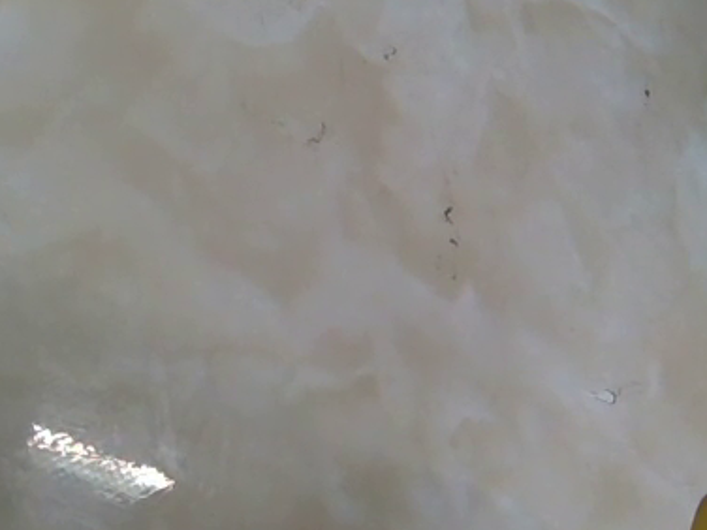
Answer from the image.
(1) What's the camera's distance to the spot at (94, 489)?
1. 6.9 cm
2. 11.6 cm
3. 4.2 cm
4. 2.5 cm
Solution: 2
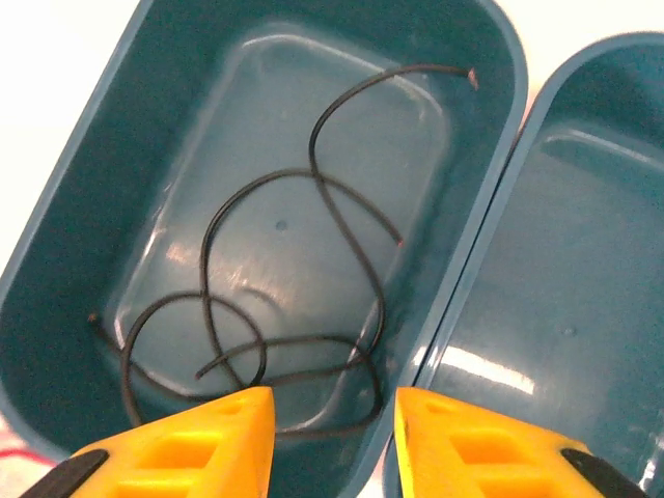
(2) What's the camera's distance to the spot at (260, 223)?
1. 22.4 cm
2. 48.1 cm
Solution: 1
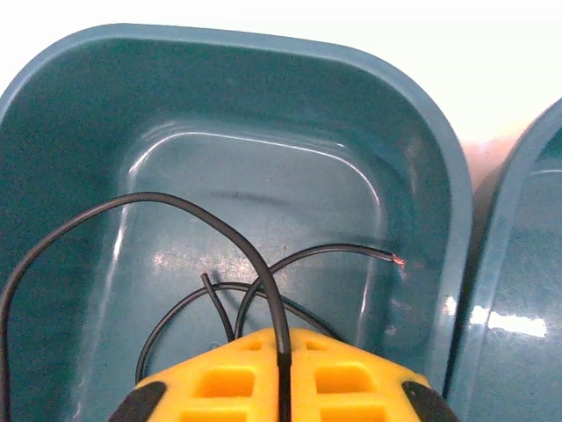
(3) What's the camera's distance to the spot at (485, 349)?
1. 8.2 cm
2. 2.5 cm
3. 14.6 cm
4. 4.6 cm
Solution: 3
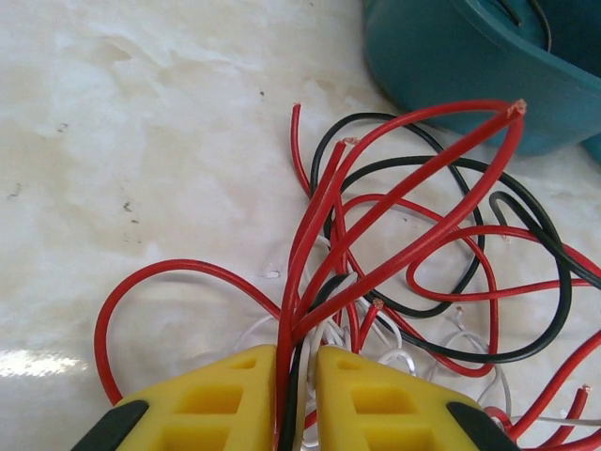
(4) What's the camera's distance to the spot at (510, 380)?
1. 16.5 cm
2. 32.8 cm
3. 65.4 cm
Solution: 1
